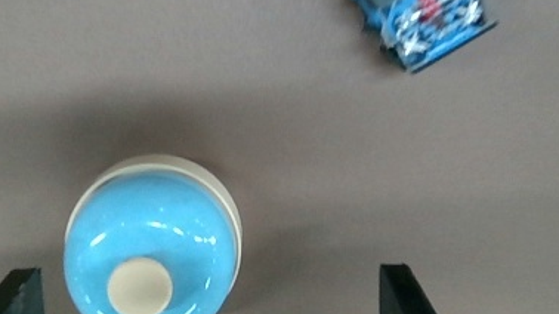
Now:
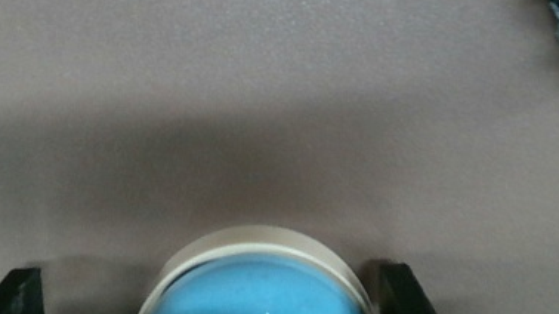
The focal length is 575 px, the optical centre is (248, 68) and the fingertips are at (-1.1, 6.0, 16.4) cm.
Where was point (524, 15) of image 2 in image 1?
[339, 15]
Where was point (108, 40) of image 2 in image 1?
[50, 20]
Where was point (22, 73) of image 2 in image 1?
out of view
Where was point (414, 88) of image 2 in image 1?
[263, 62]
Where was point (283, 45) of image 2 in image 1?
[172, 28]
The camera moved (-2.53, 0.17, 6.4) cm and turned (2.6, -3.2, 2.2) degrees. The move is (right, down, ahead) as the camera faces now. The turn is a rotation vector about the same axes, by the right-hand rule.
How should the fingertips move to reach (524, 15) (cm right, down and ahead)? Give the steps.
Same point in image 1: (339, 15)
Lens distortion: small
Without the rotation = (339, 15) rotated by (-2.6, 3.2, -2.2) degrees = (370, 37)
Shift in x = 370 - 524 = -154 px
Pixels from centre = 370 - 248 = 122 px
Depth = (focal length × move right - pixels from centre × move ahead) / shift = (575 × (-2.53) - 122 × 6.4) / (-154) = (-1454.75 - 780.8) / (-154) = -2235.55 / (-154) = 14.5 cm
Right of the camera = (x - centre x) × depth / focal length = (524 - 248) × 14.5 / 575 = 7.0 cm
Down from the camera = (y - centre y) × depth / focal length = (15 - 68) × 14.5 / 575 = -1.3 cm
Offset = (right, down, depth) - fingertips = (7.0, -1.3, 14.5) - (-1.1, 6.0, 16.4) = (8.1, -7.3, -1.9) cm
Between the fingers? no
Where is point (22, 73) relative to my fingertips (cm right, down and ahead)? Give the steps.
Same point in image 1: out of view, so can't triangulate
Estimated depth ≈ 14.8 cm
Right of the camera = (x - centre x) × depth / focal length = (22 - 248) × 14.8 / 575 = -5.8 cm
Down from the camera = (y - centre y) × depth / focal length = (73 - 68) × 14.8 / 575 = 0.1 cm
Offset = (right, down, depth) - fingertips = (-5.8, 0.1, 14.8) - (-1.1, 6.0, 16.4) = (-4.7, -5.9, -1.6) cm
Between the fingers? no
